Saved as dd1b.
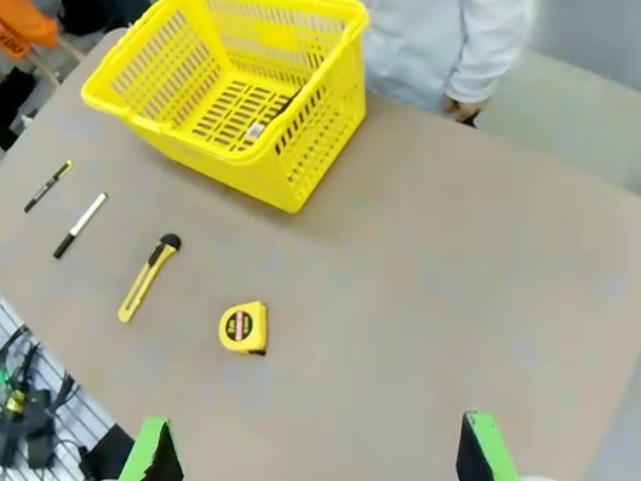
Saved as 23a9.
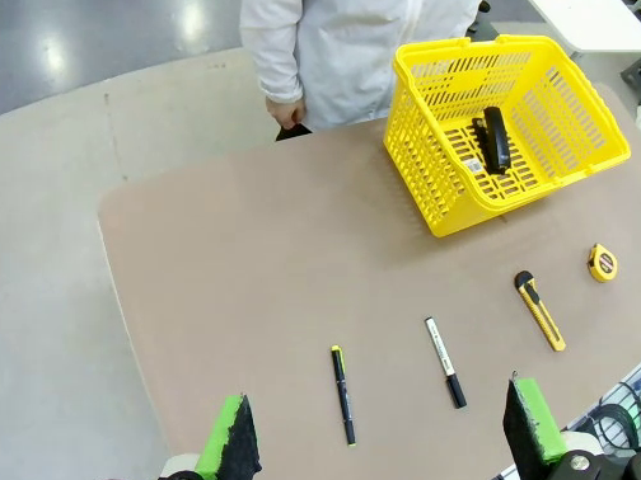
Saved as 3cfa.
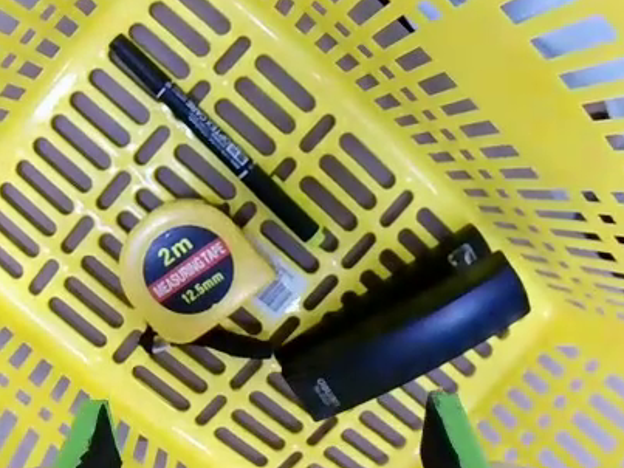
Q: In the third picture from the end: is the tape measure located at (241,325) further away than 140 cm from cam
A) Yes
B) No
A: B) No
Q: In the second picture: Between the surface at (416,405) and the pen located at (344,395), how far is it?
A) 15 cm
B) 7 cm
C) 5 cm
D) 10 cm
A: D) 10 cm
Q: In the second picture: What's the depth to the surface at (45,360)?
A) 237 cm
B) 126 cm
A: B) 126 cm
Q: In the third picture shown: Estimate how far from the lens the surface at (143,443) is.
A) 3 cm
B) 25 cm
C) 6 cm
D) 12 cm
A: B) 25 cm
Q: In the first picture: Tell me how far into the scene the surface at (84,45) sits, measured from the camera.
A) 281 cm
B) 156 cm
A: A) 281 cm
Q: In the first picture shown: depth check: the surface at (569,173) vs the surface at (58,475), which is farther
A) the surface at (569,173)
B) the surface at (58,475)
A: B) the surface at (58,475)
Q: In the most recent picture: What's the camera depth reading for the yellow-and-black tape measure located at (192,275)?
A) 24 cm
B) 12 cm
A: A) 24 cm
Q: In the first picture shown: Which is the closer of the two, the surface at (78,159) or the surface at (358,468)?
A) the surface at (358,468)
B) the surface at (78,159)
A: A) the surface at (358,468)
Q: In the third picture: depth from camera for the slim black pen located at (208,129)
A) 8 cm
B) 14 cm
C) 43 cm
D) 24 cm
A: D) 24 cm
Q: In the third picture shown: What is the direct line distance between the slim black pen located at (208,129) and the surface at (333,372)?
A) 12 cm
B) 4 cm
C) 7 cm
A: A) 12 cm
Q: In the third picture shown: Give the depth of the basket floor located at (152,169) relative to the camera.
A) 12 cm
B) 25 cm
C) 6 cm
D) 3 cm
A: B) 25 cm
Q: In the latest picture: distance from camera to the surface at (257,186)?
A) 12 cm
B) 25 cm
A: B) 25 cm
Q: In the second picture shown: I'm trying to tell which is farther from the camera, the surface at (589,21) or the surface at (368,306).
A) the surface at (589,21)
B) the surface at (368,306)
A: A) the surface at (589,21)
